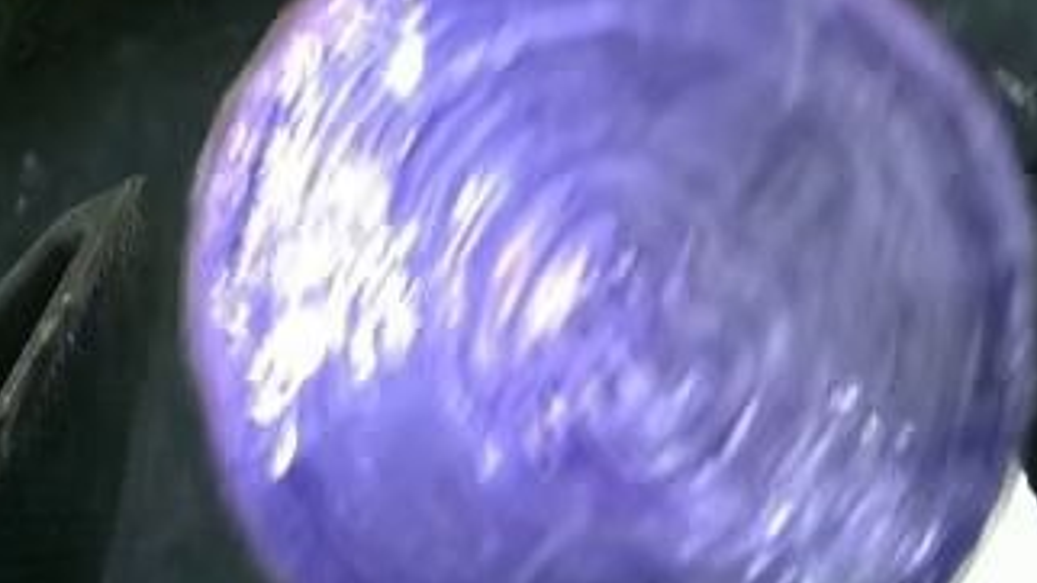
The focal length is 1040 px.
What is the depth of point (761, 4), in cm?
6.9
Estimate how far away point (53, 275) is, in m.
0.098
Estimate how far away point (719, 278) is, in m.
0.070
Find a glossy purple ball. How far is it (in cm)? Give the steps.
Pixel: (616, 288)
Edge pixels: (232, 102), (997, 494)
Size in the image = √((997 − 232)² + (494 − 102)²) = 860 px
Actual size ≈ 6.0 cm
Distance from the camera = focal length × actual size ÷ size in the image = 1040 × 6.0 ÷ 860 = 7.3 cm
